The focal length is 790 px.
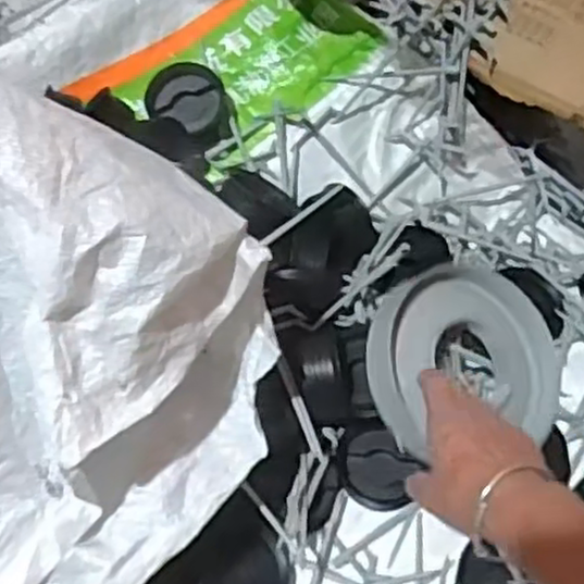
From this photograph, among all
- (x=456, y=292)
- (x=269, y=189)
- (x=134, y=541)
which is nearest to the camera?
(x=134, y=541)

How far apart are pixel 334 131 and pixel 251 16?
0.484 ft

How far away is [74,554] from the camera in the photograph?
503 mm

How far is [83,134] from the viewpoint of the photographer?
448 mm

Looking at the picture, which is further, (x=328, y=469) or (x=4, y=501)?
(x=328, y=469)

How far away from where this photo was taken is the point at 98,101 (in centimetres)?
70.1

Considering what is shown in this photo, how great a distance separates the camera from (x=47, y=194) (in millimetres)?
426

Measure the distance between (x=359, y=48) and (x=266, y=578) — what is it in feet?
1.62

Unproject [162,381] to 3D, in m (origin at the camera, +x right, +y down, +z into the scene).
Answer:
(-0.078, 0.054, 0.481)

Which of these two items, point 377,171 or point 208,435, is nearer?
point 208,435

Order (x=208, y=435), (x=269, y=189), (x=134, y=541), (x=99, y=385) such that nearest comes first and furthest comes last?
(x=99, y=385), (x=134, y=541), (x=208, y=435), (x=269, y=189)

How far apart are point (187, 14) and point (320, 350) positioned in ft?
1.25

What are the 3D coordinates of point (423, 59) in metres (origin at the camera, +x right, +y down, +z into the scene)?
(0.127, -0.224, 0.760)

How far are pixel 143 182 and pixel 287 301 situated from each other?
238 mm

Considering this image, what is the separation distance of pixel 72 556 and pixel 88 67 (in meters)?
0.45

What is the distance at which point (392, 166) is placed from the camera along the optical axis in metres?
0.77

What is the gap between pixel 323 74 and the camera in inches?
30.57

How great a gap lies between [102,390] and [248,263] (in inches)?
4.58

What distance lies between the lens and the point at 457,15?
2.384 feet

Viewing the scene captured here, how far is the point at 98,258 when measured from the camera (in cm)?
44.2

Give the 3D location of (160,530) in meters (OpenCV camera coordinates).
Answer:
(-0.084, 0.152, 0.514)

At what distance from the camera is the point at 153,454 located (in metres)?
0.54

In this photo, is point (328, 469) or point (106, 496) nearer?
point (106, 496)
